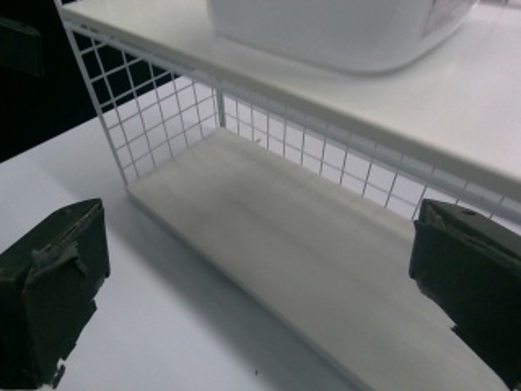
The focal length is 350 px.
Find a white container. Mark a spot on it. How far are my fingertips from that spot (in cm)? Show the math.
Where the fingertips would meet: at (256, 222), depth ~ 11.2 cm
White container: at (355, 36), depth ~ 13.5 cm
Forward = object depth - fingertip depth = 13.5 - 11.2 = 2.3 cm
Right of the fingertips ~ 4.0 cm
Down from the fingertips ~ -7.0 cm
Total distance = sqrt(forward**2 + right**2 + down**2) = sqrt(2.3**2 + 4.0**2 + (-7.0)**2) = 8.4 cm
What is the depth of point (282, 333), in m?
0.279
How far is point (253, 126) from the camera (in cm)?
47.6
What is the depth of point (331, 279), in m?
0.291
